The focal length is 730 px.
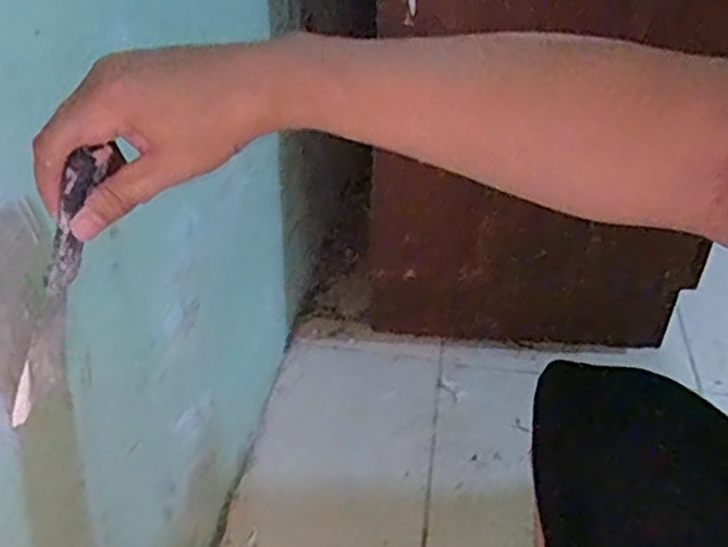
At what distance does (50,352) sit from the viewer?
480mm

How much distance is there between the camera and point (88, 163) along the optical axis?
382 mm

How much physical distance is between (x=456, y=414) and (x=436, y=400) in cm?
3.7

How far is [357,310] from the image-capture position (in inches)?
51.34

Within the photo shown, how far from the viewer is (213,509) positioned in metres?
0.915

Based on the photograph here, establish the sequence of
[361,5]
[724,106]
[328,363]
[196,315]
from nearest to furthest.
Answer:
[724,106] < [196,315] < [361,5] < [328,363]

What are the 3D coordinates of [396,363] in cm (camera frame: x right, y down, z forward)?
(5.2, 14.5, 118.5)

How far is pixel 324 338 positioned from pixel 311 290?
13.6cm

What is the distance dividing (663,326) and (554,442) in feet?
2.469

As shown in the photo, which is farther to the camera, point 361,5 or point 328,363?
point 328,363

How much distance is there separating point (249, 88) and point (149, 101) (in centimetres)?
5.2

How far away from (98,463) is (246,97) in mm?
366

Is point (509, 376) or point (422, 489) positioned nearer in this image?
point (422, 489)

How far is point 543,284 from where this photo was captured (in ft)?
3.942

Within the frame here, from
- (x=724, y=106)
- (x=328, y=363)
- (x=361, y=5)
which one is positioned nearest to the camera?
(x=724, y=106)

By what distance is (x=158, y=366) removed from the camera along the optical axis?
702mm

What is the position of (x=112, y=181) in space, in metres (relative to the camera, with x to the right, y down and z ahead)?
(-0.136, -0.050, 0.393)

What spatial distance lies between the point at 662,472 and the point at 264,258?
683mm

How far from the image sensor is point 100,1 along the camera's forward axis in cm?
53.6

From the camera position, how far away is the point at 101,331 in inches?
22.81

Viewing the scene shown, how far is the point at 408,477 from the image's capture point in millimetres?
1011

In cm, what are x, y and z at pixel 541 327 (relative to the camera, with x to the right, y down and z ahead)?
(29.7, 9.0, 124.4)
